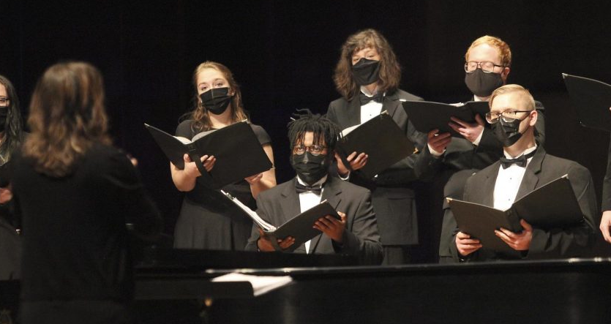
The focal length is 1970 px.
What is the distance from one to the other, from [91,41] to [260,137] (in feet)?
11.7

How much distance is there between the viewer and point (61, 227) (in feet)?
17.6

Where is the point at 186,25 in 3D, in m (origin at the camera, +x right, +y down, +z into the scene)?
(-0.86, -0.99, 14.28)

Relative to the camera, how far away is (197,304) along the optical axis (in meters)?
6.82

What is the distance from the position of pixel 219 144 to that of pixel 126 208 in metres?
3.89

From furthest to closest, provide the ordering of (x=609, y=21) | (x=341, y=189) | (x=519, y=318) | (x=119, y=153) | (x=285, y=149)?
1. (x=285, y=149)
2. (x=609, y=21)
3. (x=341, y=189)
4. (x=519, y=318)
5. (x=119, y=153)

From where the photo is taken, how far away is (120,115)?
45.2ft

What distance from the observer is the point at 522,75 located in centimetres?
1240

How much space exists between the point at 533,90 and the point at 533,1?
56 centimetres

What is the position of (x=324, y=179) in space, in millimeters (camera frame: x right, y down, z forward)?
(89, 82, 9250)

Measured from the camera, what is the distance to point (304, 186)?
363 inches

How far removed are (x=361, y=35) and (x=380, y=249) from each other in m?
1.96

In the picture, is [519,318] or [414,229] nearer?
[519,318]

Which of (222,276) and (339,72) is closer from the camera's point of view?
(222,276)

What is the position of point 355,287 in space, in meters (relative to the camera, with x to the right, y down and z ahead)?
(0.17, 0.43, 6.77)

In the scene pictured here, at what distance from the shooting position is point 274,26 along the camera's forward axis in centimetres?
1412

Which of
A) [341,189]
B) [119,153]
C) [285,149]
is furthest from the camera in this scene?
[285,149]

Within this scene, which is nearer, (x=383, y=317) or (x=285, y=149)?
(x=383, y=317)

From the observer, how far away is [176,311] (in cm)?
687

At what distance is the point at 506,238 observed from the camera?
304 inches

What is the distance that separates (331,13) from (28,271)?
8507 millimetres

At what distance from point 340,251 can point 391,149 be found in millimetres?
1037

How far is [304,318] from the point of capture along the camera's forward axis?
682 centimetres
